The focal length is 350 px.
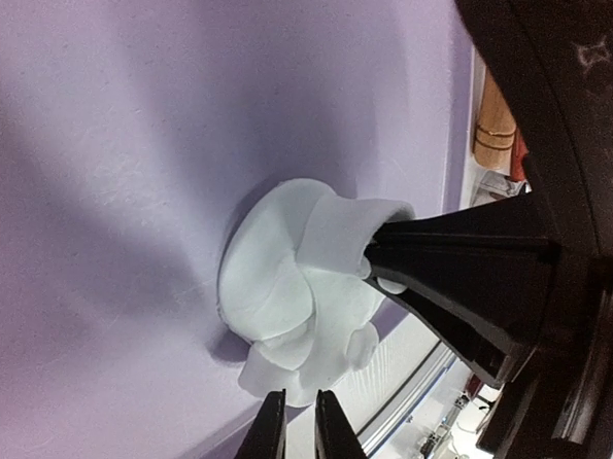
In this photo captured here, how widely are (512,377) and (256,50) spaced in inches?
4.68

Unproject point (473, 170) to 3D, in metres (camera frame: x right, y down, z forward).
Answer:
(0.132, -0.047, 0.254)

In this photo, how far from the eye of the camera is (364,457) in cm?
6.1

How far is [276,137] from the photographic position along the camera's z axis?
0.367 feet

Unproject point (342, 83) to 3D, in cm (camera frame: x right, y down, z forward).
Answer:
(1.3, -5.4, 12.3)

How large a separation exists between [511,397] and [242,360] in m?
0.105

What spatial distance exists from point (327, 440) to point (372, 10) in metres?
0.143

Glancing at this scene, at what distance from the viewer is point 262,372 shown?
0.127m

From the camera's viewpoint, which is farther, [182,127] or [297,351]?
[297,351]

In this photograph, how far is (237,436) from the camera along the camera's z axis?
15.8 centimetres

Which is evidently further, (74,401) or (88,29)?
(74,401)

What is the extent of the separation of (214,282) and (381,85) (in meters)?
0.104

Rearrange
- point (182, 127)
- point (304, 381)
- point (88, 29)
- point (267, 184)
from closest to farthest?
1. point (88, 29)
2. point (182, 127)
3. point (267, 184)
4. point (304, 381)

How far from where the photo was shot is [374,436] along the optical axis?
323 mm

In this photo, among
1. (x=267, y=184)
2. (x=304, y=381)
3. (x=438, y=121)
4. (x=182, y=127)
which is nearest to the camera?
(x=182, y=127)

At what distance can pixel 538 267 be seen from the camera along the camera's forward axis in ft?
0.272

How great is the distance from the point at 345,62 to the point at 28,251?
0.393 ft

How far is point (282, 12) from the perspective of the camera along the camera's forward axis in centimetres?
9.4

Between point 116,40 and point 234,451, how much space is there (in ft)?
0.603

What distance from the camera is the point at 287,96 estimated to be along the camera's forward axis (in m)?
0.108

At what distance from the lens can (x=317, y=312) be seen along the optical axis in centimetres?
15.3

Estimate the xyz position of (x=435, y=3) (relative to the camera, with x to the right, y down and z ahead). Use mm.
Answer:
(65, -113, 143)
